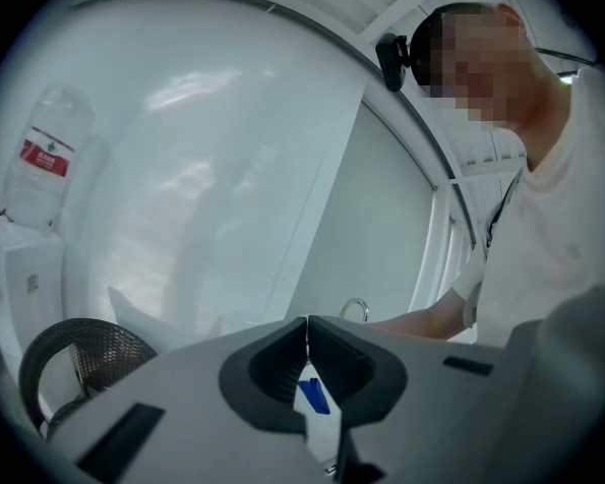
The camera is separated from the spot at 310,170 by 643 mm.
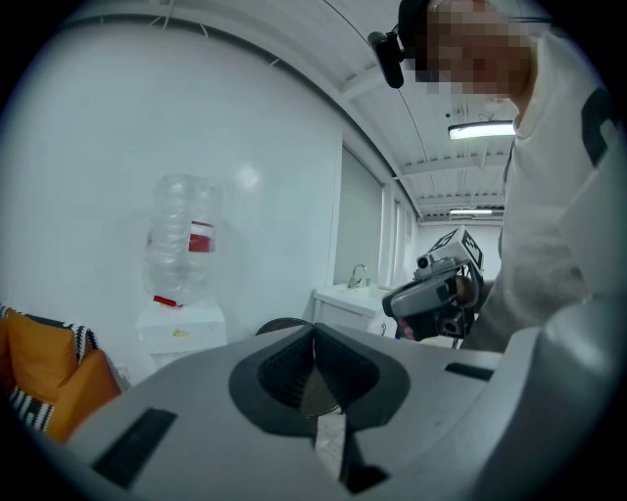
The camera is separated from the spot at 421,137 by 1604 mm.
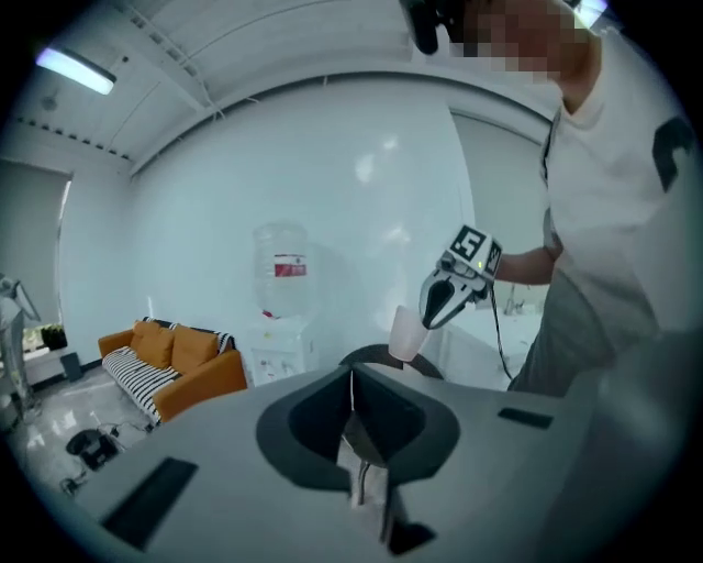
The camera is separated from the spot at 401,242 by 936 mm.
